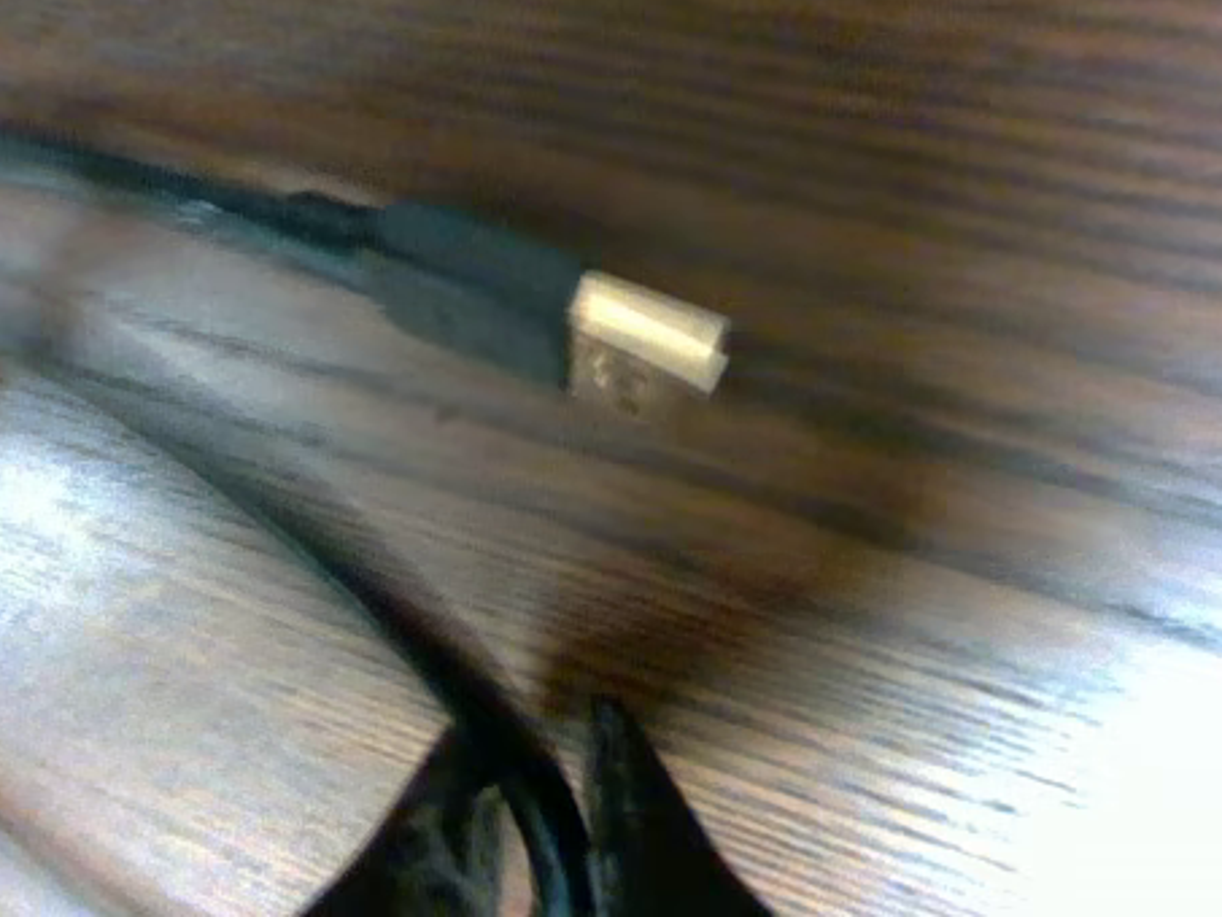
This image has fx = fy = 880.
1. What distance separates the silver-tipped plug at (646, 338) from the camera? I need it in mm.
83
